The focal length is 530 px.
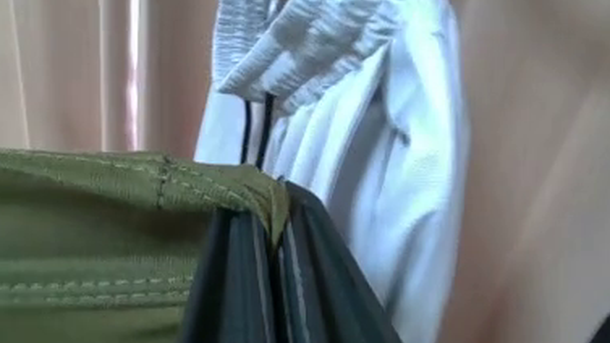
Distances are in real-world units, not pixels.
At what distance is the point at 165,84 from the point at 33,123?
0.193 meters

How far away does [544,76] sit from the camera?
1.432 ft

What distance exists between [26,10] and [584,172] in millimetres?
569

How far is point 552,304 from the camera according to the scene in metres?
0.510

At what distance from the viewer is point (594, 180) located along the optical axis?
452 mm

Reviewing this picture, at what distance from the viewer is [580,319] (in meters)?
0.503

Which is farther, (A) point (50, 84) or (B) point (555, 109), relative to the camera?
(A) point (50, 84)

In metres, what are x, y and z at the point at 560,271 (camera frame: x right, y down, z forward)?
(0.222, 0.089, 0.493)

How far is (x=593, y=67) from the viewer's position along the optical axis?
0.421m

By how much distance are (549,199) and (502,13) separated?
15.9 centimetres

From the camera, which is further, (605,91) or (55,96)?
(55,96)

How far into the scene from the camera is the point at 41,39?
1.892 ft

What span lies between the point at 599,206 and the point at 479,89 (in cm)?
13.4

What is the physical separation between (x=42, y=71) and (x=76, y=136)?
8.8cm

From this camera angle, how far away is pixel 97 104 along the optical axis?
2.045 ft

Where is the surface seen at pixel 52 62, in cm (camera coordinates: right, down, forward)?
(-29.5, -12.9, 59.2)

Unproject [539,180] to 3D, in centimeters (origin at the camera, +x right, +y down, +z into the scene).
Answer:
(19.2, 0.9, 47.0)

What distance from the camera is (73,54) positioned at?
596 mm

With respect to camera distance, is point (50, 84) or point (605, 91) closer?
point (605, 91)

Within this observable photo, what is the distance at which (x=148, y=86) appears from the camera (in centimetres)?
59.3

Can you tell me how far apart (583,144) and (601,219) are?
0.221 feet
